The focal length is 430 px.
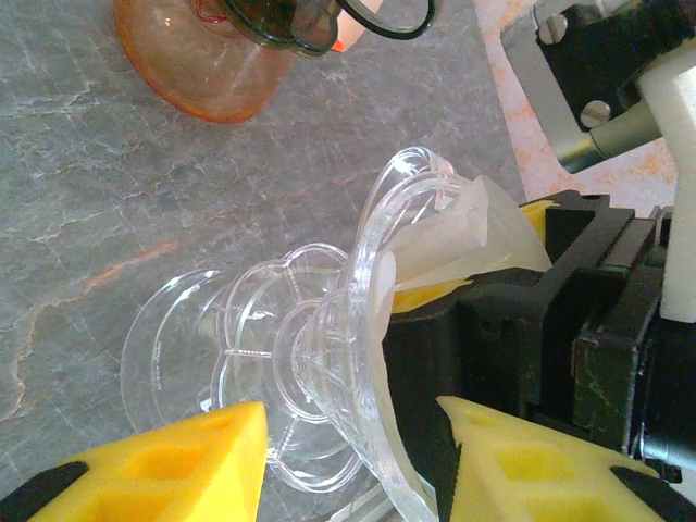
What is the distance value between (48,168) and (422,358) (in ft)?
0.685

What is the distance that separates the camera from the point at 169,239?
0.803 feet

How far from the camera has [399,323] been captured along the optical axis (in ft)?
0.345

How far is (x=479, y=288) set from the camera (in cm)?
10.4

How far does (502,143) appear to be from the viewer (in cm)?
60.6

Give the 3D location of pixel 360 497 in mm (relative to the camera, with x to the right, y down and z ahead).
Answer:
(13, 165, 298)

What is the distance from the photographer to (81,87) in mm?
229

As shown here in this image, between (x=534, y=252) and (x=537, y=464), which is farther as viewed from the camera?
(x=534, y=252)

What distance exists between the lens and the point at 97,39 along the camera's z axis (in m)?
0.240

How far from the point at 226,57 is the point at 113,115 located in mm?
71

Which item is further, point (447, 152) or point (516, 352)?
point (447, 152)

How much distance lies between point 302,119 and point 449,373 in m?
0.281

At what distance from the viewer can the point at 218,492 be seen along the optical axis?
0.063m

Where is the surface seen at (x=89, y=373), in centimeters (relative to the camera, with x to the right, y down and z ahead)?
(-12.2, 5.4, 20.4)

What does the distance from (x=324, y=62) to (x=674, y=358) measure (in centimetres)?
35.3

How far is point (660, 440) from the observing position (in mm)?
98

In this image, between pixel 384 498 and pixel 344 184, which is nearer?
pixel 384 498
